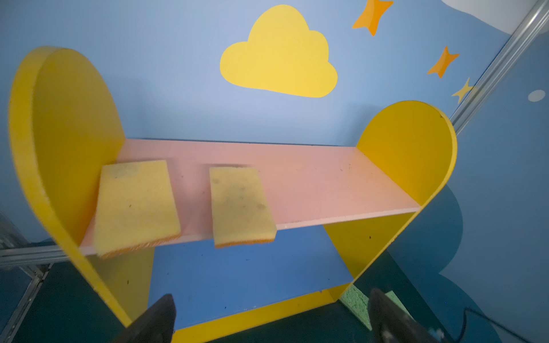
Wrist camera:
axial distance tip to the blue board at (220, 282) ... 240 millimeters
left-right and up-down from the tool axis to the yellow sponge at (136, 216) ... 134 millimeters to the left / 24 millimeters down
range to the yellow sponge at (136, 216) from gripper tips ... 172 millimeters
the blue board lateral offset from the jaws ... 107 millimeters to the left
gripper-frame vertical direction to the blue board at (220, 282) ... down
